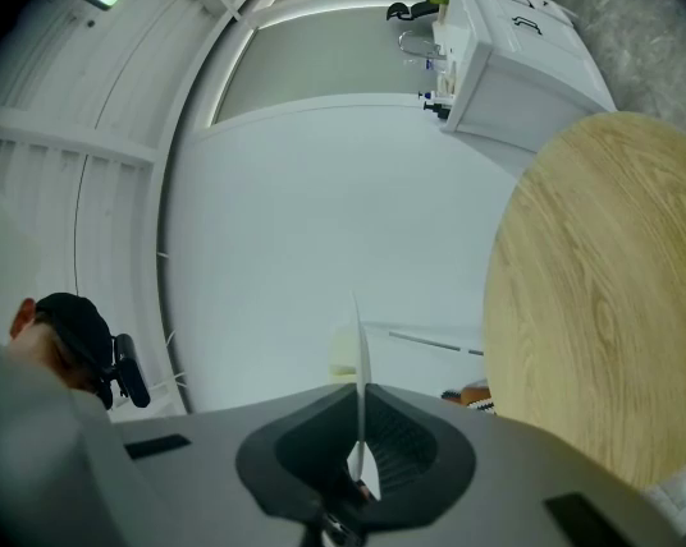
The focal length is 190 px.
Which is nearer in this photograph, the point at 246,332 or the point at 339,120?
the point at 339,120

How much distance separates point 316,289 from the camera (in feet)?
3.104

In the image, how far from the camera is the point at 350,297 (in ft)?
2.967

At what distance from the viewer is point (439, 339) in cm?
80.8

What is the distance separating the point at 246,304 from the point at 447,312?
106.5cm

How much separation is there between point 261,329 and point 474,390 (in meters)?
1.191

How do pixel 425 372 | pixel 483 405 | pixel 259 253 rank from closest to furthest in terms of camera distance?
1. pixel 483 405
2. pixel 425 372
3. pixel 259 253

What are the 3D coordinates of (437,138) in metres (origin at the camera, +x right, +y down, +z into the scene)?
(0.415, -0.644, 0.753)

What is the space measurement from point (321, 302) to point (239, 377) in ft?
2.746

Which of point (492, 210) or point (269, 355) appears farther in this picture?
point (269, 355)

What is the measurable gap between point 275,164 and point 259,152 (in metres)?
0.152

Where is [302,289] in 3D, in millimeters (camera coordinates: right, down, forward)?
(-201, 78, 965)

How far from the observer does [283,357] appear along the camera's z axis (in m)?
1.030

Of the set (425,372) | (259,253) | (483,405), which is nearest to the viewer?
(483,405)

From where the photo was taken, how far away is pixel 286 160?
945 millimetres

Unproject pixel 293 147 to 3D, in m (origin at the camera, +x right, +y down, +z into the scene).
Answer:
(-0.267, -0.654, 0.931)

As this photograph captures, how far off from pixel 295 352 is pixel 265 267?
0.478 m

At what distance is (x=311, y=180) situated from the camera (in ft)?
3.011

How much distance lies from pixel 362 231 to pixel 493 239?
0.603m

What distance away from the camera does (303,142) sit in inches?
36.03

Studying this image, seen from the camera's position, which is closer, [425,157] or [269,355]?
[425,157]

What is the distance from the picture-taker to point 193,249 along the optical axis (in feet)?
3.785

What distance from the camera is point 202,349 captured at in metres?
1.217
